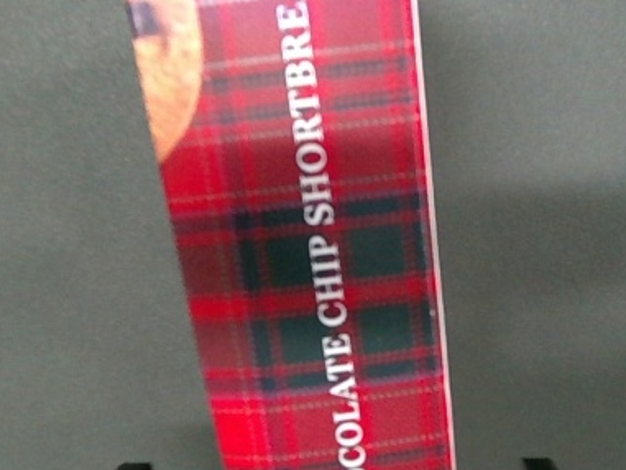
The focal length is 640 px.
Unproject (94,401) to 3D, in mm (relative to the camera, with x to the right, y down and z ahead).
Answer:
(-56, 43, 170)

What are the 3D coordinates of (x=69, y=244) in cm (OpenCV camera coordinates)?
(-5.8, 0.2, 16.1)

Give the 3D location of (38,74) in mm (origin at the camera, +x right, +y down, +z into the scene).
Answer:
(-62, -36, 153)

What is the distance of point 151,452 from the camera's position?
0.565 feet

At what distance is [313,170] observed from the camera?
0.285 ft

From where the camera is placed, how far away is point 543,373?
155 mm

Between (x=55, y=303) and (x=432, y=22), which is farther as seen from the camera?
(x=55, y=303)

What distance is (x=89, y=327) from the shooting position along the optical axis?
0.166 metres

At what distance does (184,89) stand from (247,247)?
0.022 meters

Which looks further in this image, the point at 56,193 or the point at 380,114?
the point at 56,193

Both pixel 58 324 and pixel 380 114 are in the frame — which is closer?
pixel 380 114

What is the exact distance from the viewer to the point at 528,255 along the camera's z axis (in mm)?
149

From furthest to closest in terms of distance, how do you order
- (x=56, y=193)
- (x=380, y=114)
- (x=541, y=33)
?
(x=56, y=193) → (x=541, y=33) → (x=380, y=114)

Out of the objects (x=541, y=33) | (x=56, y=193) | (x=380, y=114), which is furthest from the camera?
(x=56, y=193)

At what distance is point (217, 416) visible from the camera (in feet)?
0.318

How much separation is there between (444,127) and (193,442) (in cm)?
10.4

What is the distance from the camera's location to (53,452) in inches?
6.88

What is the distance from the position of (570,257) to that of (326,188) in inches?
3.40

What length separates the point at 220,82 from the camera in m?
0.085

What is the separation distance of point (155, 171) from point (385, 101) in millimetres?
84

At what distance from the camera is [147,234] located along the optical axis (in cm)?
15.8
